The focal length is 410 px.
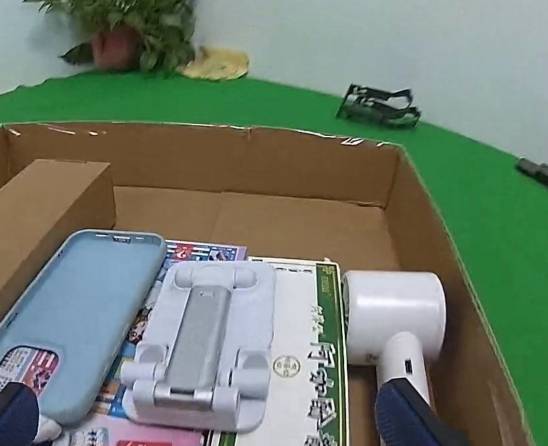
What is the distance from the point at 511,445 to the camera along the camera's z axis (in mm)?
157

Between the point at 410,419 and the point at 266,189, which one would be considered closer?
the point at 410,419

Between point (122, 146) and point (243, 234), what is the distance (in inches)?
7.05

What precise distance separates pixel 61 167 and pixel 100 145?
0.337ft

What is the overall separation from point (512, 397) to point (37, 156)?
1.742ft

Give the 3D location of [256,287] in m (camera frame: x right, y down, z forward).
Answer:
(-0.010, 0.039, 0.241)

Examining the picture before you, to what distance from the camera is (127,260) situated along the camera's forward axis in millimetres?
261

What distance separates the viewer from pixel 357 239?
40.3cm

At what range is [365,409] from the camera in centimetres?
23.0

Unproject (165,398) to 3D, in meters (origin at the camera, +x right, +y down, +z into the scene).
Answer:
(-0.047, 0.078, 0.161)

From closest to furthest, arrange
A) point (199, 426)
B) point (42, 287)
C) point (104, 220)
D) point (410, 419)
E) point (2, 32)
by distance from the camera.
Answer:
point (410, 419) < point (199, 426) < point (42, 287) < point (104, 220) < point (2, 32)

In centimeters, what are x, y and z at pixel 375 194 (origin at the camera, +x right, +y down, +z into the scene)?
(11.8, -3.4, 45.3)

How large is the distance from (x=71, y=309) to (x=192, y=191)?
0.258 metres

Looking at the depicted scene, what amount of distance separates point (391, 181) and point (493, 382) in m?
0.285

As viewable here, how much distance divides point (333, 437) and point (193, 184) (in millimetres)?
342

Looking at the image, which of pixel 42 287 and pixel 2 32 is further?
pixel 2 32

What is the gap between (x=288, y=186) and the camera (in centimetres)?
45.4

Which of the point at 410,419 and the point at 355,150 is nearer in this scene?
the point at 410,419

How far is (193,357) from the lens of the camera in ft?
0.597

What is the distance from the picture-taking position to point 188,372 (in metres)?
0.174

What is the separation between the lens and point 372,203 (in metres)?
0.458

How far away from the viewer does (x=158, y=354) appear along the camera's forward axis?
0.188 metres

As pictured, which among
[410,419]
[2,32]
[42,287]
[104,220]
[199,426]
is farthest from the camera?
[2,32]
